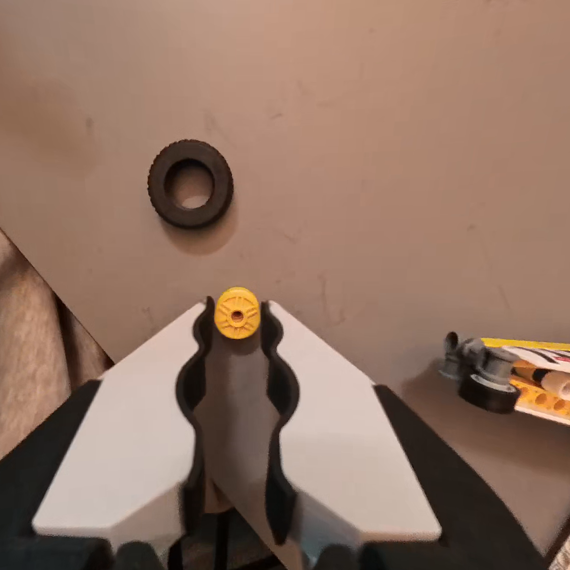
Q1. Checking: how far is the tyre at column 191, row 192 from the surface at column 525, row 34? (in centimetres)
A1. 13 centimetres

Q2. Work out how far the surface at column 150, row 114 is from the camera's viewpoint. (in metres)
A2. 0.15 metres

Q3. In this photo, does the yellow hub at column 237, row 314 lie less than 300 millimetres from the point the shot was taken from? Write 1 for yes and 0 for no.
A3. 1

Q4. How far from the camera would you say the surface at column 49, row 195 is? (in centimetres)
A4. 15 centimetres

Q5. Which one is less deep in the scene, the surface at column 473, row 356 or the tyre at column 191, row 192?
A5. The surface at column 473, row 356

